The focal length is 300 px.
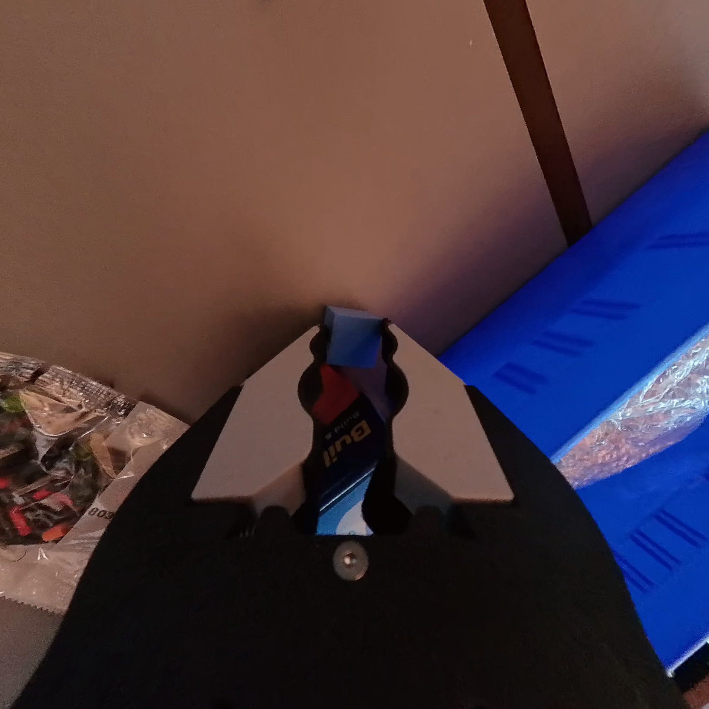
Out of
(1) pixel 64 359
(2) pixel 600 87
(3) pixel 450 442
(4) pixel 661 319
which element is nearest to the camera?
(3) pixel 450 442

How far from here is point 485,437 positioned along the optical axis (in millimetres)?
77

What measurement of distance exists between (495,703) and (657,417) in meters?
0.21

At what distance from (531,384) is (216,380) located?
0.15 m

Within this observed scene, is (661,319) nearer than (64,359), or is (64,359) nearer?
(661,319)

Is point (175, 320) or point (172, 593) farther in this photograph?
point (175, 320)

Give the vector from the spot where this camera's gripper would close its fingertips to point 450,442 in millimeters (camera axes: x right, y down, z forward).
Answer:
(24, 37, -77)

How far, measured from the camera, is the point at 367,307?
170mm

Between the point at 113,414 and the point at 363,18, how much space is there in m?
0.21

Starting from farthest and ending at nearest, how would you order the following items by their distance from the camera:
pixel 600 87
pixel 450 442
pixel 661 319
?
pixel 600 87
pixel 661 319
pixel 450 442

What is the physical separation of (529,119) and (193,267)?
192mm

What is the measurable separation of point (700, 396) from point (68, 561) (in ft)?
1.17

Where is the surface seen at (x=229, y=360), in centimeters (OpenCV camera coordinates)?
(-6.7, 0.3, 15.9)

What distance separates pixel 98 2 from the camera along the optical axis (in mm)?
108

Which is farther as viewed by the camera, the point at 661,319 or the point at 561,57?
the point at 561,57

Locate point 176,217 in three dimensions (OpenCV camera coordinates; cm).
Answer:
(-8.0, -6.2, 13.4)

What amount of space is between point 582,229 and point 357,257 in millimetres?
150

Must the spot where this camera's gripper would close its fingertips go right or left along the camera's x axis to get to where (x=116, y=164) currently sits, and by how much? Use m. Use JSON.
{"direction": "left", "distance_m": 0.099}

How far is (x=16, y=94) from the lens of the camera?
110 millimetres

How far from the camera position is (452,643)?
0.135ft

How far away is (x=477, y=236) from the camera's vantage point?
0.569ft

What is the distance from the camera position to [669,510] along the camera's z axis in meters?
0.21

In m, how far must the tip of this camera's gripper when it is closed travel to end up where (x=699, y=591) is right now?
0.27

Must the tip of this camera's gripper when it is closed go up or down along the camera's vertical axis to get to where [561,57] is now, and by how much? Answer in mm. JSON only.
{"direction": "up", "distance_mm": 139}

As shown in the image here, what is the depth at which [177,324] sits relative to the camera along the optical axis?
0.484 feet

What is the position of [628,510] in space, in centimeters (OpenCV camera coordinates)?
(20.7, 11.8, 22.5)

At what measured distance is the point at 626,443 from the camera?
18.2cm
